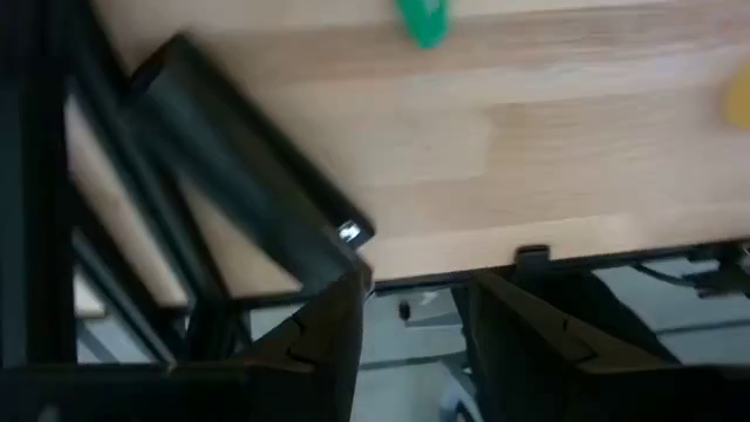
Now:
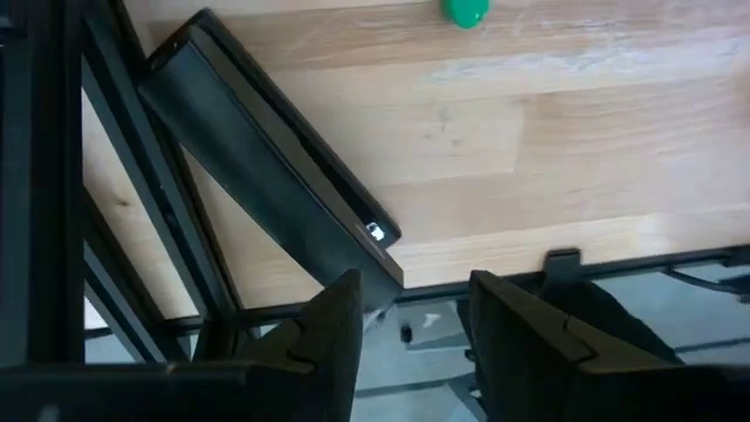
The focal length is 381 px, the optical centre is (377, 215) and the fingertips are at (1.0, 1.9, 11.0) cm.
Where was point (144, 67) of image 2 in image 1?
[128, 86]
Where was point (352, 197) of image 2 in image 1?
[325, 203]
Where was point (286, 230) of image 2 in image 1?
[265, 234]
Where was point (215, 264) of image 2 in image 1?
[203, 259]
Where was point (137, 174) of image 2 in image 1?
[128, 179]
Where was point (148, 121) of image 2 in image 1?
[135, 138]
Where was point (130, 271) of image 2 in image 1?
[126, 265]
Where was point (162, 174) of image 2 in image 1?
[150, 179]
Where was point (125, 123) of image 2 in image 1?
[115, 138]
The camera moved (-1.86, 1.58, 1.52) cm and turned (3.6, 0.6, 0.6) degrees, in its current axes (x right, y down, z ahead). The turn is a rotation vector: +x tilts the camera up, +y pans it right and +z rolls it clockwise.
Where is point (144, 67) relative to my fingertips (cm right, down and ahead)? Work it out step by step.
Match in image 1: (128, 86)
Lens distortion: small
Without the rotation = (128, 86) rotated by (-3.6, -0.6, -0.6) degrees = (126, 114)
Disparity in y = 114 - 67 = 47 px
Pixels from centre = 114 - 215 = -101 px
Depth = (focal length * move down - pixels from centre * move ahead) / disparity = (381 * 1.58 - (-101) * 1.52) / 47 = (601.98 - (-153.52)) / 47 = 755.5 / 47 = 16.1 cm
Right of the camera ~ -10.0 cm
Down from the camera ~ -6.3 cm
From the fingertips = (right, down, depth) - fingertips = (-10.0, -6.3, 16.1) - (1.0, 1.9, 11.0) = (-11.0, -8.2, 5.1) cm
Between the fingers? no
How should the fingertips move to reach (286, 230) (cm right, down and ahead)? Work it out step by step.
Match in image 1: (265, 234)
Lens distortion: small
Without the rotation = (265, 234) rotated by (-3.6, -0.6, -0.6) degrees = (260, 259)
Disparity in y = 259 - 230 = 29 px
Pixels from centre = 259 - 215 = 44 px
Depth = (focal length * move down - pixels from centre * move ahead) / disparity = (381 * 1.58 - 44 * 1.52) / 29 = (601.98 - 66.88) / 29 = 535.1 / 29 = 18.5 cm
Right of the camera = (x - centre x) * depth / focal length = (286 - 377) * 18.5 / 381 = -4.4 cm
Down from the camera = (y - centre y) * depth / focal length = (230 - 215) * 18.5 / 381 = 0.7 cm
From the fingertips = (right, down, depth) - fingertips = (-4.4, 0.7, 18.5) - (1.0, 1.9, 11.0) = (-5.4, -1.2, 7.5) cm
Between the fingers? no
